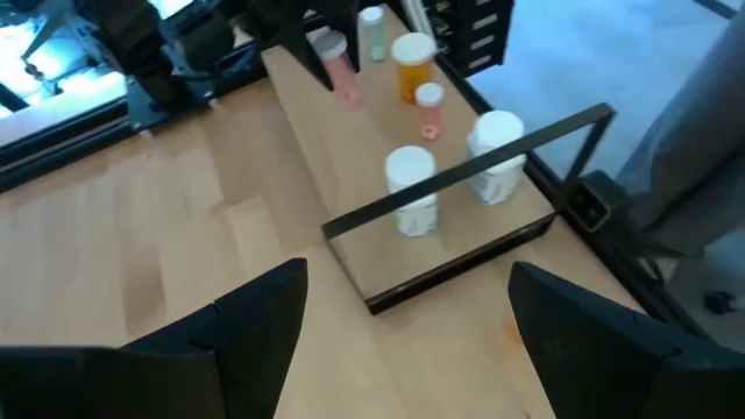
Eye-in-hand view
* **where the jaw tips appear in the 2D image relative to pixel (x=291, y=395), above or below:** Above
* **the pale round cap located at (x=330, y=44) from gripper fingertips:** 22.3 cm
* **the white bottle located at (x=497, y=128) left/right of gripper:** Right
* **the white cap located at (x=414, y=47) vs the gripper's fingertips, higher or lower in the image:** Higher
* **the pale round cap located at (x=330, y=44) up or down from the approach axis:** Up
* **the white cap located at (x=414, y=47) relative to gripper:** Right: 3.0 cm; up: 8.6 cm; forward: 34.0 cm
